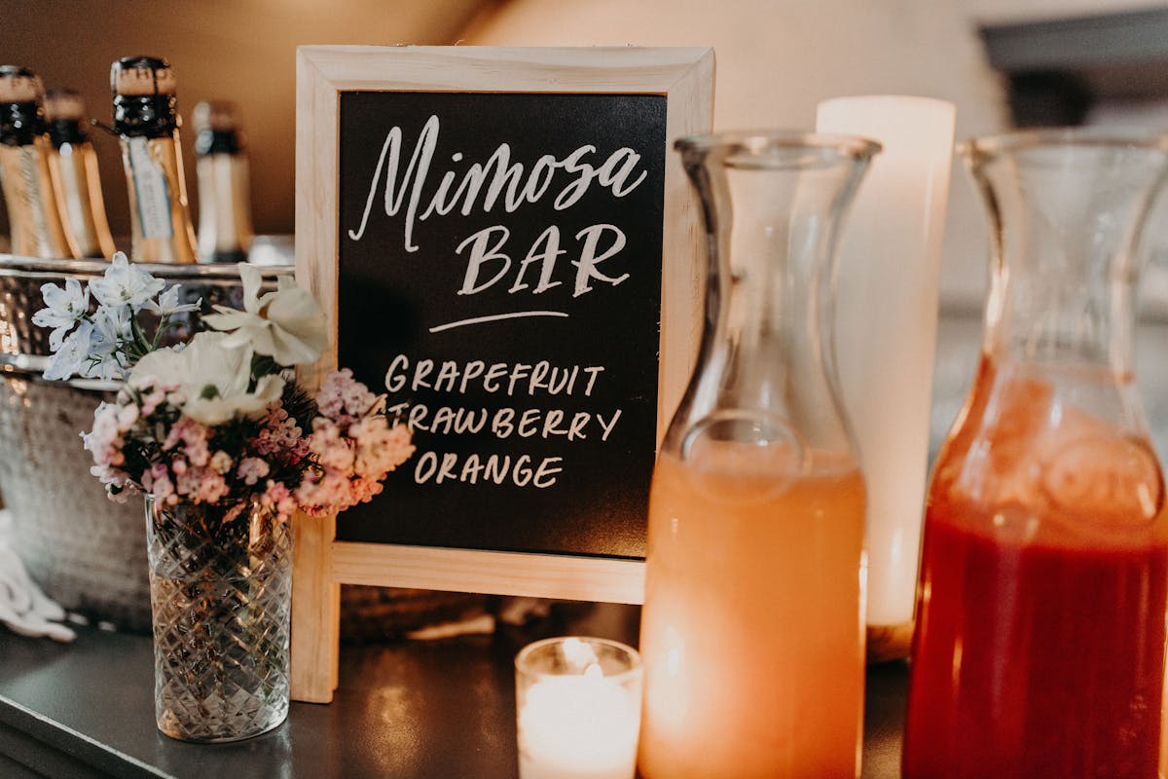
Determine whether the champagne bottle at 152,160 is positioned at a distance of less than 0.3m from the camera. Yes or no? no
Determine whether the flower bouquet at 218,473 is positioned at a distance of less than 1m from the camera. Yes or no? yes
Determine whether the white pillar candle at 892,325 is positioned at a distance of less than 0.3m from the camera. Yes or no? no
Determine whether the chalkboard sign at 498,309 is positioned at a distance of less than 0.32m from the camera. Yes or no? no
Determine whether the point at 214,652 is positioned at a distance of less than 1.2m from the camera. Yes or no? yes
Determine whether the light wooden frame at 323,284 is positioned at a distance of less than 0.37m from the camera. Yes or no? no
